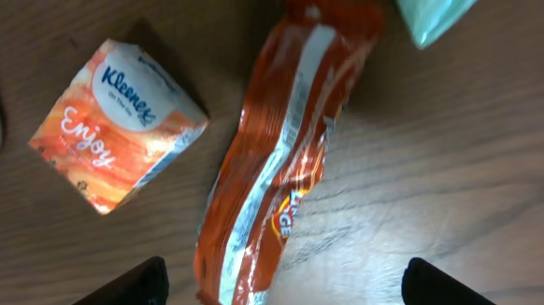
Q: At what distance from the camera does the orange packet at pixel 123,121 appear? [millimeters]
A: 135 mm
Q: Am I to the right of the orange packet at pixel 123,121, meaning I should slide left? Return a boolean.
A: true
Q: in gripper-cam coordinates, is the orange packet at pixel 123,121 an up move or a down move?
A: up
